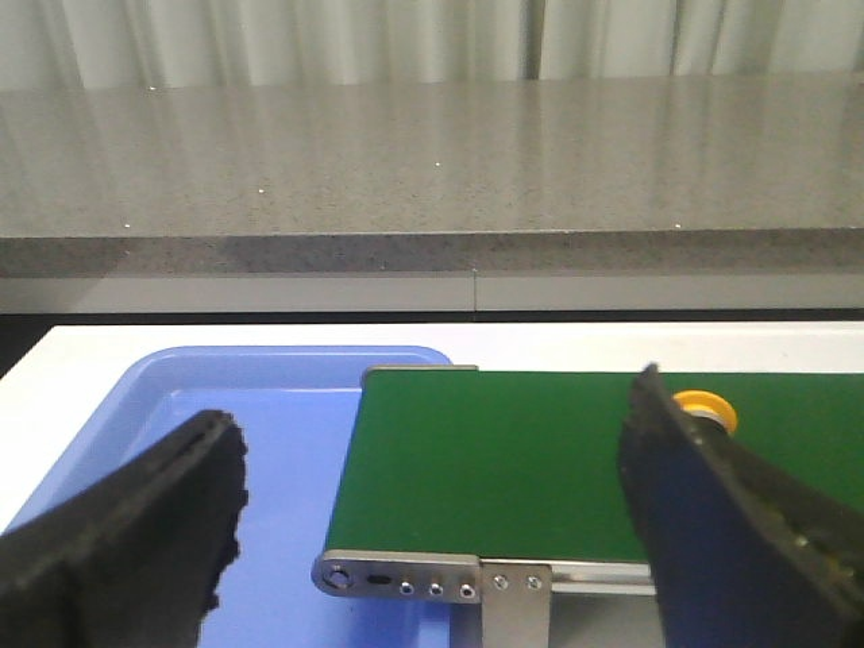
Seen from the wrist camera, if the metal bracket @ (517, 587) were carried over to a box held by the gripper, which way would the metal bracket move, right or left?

left

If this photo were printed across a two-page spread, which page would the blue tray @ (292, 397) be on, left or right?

left

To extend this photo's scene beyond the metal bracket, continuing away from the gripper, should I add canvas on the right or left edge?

right

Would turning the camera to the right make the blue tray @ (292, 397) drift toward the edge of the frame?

yes

